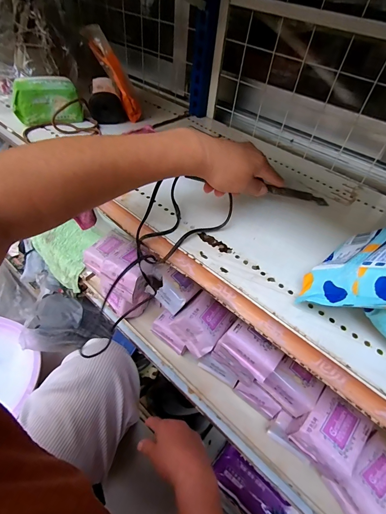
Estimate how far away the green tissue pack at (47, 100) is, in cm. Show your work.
Edge pixels: (11, 106), (82, 106)
Physical span ≈ 13.6 cm
Apparent span = 82 − 11 = 71 px
Focal length ≈ 280 px
Depth = focal length × physical span / apparent span = 280 × 13.6 / 71 = 53.6 cm
